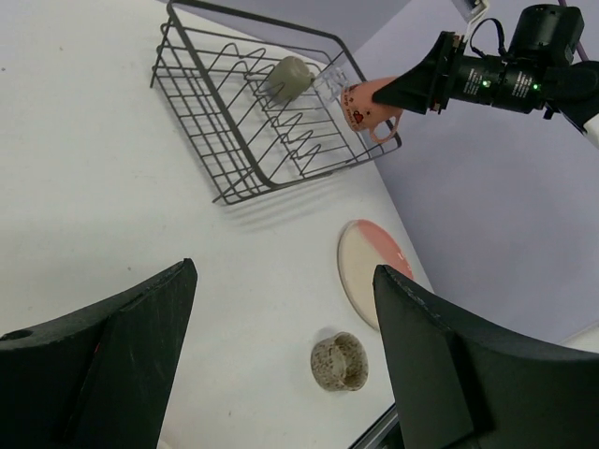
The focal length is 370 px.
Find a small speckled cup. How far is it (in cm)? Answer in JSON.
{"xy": [338, 376], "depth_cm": 48.3}
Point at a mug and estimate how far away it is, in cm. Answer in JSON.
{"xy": [365, 114], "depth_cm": 54.2}
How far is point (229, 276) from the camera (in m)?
0.443
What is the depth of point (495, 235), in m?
0.730
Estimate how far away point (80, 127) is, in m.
0.390
